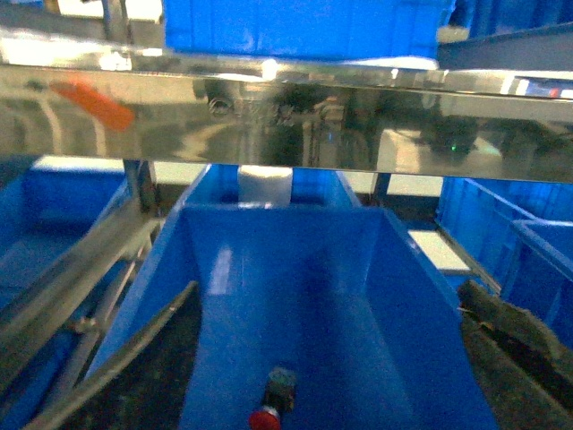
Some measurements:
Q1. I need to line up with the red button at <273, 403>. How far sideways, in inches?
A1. Left: 1.3 in.

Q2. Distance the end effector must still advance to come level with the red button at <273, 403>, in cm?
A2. 18.2 cm.

